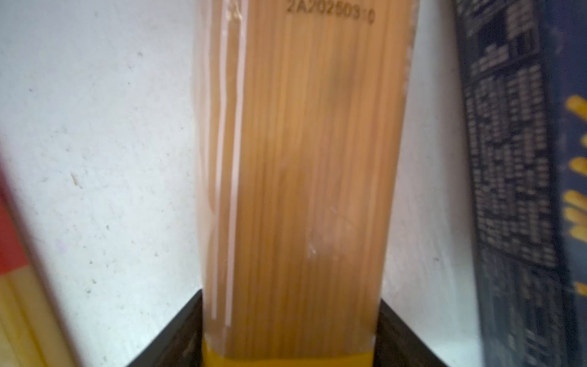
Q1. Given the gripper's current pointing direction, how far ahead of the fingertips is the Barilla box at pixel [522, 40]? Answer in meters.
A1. ~0.008m

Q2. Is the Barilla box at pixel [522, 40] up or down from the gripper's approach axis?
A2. up

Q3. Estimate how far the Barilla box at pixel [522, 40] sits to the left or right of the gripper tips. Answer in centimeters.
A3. 6.8cm to the right

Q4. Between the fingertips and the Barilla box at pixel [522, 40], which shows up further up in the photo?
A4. the Barilla box at pixel [522, 40]

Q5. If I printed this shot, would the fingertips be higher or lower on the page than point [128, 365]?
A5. higher

